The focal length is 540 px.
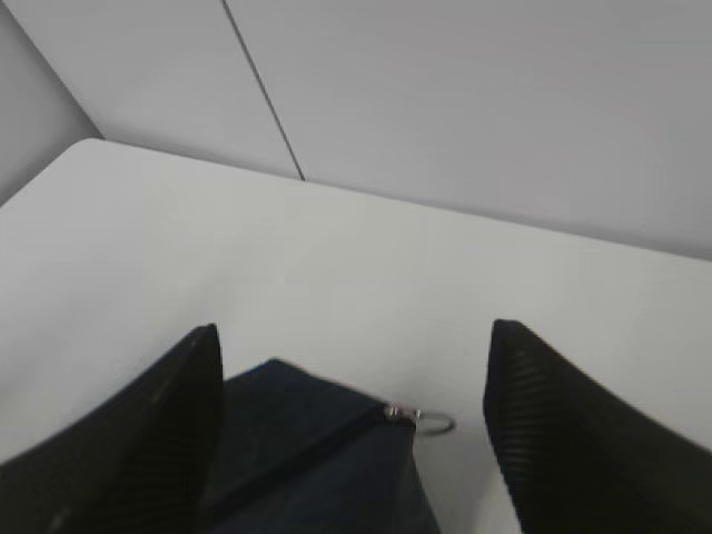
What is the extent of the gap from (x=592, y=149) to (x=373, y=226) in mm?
198

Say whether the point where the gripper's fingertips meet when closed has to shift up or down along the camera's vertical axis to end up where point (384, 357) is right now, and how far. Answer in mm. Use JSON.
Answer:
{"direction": "down", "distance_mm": 57}

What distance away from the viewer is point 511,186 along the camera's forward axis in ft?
1.470

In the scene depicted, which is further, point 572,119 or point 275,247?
point 275,247

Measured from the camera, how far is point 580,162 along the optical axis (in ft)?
1.300

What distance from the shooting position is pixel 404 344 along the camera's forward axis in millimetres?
410

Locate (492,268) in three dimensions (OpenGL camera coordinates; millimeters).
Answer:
(107, -17, -436)

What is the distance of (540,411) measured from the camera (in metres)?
0.092

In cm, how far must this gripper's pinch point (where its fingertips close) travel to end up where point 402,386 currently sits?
27.9

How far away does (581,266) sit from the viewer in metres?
0.416

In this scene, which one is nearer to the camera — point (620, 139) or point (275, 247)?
point (620, 139)

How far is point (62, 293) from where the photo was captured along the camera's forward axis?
545mm

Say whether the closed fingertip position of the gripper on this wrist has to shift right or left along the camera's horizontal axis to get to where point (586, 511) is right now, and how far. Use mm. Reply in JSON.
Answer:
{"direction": "right", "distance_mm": 32}

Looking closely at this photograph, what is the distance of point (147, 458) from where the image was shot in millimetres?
80

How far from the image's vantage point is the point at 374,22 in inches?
14.92

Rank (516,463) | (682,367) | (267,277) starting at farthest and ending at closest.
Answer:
(267,277), (682,367), (516,463)

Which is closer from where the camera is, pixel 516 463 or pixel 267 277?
pixel 516 463

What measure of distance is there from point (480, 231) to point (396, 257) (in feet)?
0.243

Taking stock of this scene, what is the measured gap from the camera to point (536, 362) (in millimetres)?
97

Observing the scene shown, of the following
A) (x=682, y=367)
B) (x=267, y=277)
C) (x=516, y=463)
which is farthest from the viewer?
(x=267, y=277)

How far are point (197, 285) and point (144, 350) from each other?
74 mm

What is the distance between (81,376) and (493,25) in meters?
0.423

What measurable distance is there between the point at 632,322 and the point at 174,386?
1.178ft

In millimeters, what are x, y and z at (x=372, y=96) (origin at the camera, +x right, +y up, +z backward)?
(11, 121, -439)

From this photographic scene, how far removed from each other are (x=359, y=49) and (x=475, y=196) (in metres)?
0.162

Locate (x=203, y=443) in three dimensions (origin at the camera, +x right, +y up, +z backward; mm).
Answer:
(-30, -38, -106)

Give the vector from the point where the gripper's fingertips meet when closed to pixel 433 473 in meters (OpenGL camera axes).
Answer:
(0.048, -0.117, -0.225)
